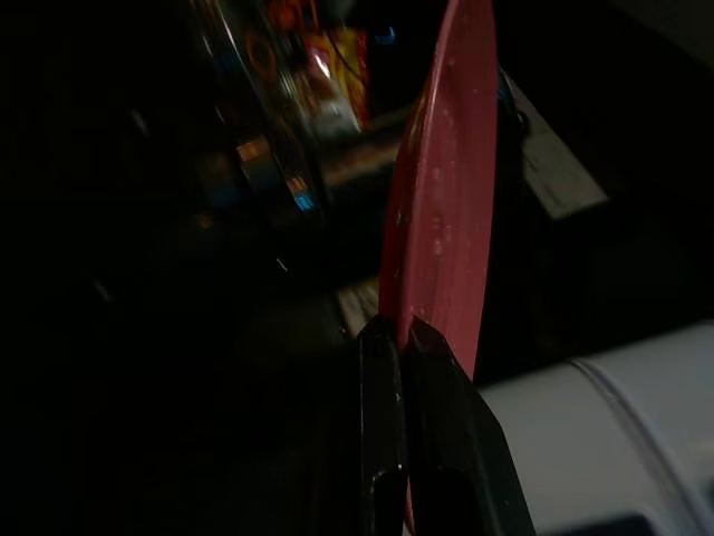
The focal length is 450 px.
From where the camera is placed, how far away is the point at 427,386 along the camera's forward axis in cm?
7.7

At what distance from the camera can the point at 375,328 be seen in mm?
96

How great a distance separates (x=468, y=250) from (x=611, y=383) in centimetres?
16.6

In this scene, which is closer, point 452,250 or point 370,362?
point 370,362

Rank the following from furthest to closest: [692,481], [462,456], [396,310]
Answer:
[692,481], [396,310], [462,456]

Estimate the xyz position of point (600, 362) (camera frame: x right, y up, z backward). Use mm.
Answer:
(182, -76, -334)

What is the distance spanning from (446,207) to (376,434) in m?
0.144

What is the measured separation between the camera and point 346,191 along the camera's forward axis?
1.577 ft

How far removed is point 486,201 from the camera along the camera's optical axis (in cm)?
23.5

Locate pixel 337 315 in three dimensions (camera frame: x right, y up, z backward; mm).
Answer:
(-23, -66, -543)

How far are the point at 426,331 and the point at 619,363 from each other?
0.975 feet

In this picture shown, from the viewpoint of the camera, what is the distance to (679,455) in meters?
0.249

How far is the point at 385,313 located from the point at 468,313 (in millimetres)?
142

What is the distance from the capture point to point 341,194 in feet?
1.577

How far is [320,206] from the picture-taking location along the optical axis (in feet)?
1.555

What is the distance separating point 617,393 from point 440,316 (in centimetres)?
17.6

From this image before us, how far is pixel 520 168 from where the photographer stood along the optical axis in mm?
462

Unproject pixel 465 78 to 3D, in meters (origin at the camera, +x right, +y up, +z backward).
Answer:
(0.044, 0.072, -0.180)

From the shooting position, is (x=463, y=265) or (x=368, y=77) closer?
(x=463, y=265)

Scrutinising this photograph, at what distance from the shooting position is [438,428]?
7.1 centimetres

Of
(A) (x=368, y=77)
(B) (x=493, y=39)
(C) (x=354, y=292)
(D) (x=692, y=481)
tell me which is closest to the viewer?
(B) (x=493, y=39)

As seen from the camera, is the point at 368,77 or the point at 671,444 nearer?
the point at 671,444

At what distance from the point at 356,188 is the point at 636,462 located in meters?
0.336
